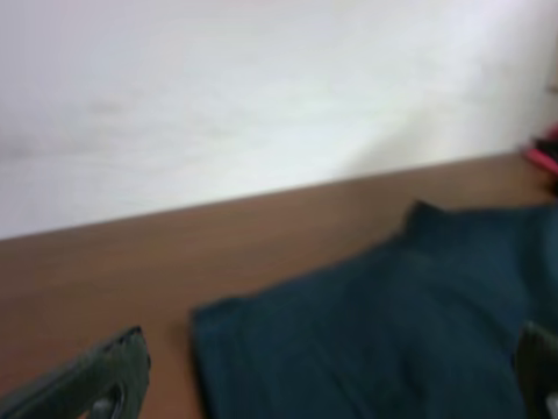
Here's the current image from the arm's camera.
### How far does the arm still need to advance before the fingertips are even with the navy cloth located at <377, 339>?
about 7.8 inches

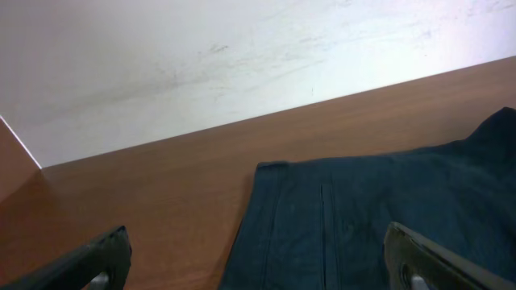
### How far does the arm still need to advance before the fingertips are even with the black garment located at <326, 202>?
about 7.9 inches

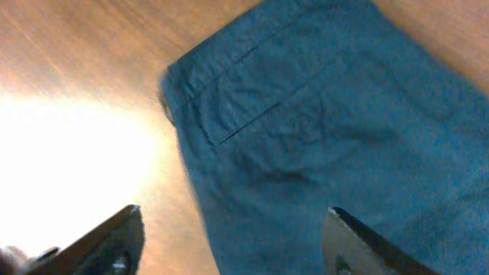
### How far does the arm still need to advance before the fingertips are even with the navy cloth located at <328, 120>?
about 7.0 inches

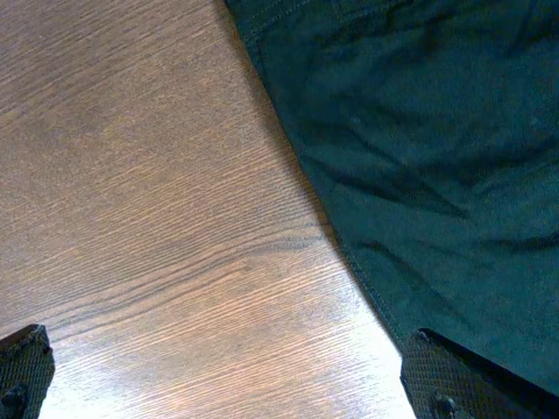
### How far does the arm still need to advance before the fingertips are even with the black garment located at <436, 93>?
about 7.2 inches

